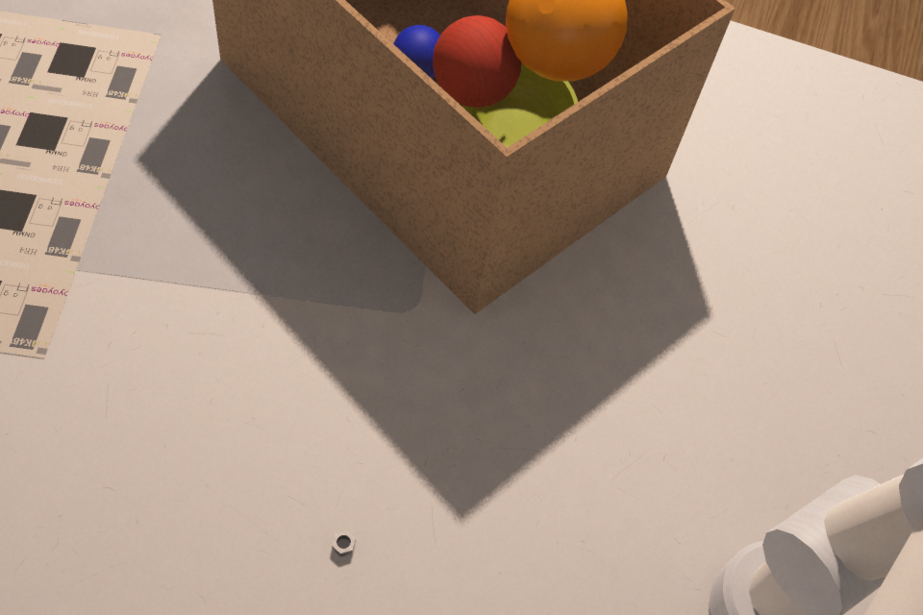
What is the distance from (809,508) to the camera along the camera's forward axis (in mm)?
543

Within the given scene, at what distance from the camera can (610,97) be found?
638mm

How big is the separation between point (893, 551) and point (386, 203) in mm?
410

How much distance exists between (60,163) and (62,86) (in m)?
0.08

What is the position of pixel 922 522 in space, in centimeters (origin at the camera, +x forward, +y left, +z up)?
(42.9, -18.5, -8.6)

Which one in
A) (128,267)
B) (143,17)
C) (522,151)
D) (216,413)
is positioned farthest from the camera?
(143,17)

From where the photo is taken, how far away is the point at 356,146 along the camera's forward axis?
0.74 meters

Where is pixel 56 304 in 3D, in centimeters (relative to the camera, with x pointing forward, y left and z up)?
(71.2, 27.0, 0.2)

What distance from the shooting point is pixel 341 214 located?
77.3 centimetres

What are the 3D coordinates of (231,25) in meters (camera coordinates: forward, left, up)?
(0.788, 0.170, 0.208)

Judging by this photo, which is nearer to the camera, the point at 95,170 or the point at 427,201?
the point at 427,201

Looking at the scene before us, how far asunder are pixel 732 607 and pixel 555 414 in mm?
166

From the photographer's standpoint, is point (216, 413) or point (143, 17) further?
point (143, 17)

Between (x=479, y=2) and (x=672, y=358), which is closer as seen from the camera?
(x=672, y=358)

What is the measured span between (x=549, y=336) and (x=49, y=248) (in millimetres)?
349

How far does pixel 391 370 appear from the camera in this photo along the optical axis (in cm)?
71.0

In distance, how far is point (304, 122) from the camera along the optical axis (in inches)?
30.81

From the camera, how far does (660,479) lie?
0.69 metres

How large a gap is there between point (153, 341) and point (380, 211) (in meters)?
0.18

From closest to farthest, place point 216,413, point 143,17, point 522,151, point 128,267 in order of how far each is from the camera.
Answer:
point 522,151
point 216,413
point 128,267
point 143,17

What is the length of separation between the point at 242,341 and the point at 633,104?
29.7 cm

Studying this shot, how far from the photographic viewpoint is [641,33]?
0.75 meters

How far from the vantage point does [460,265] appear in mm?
715
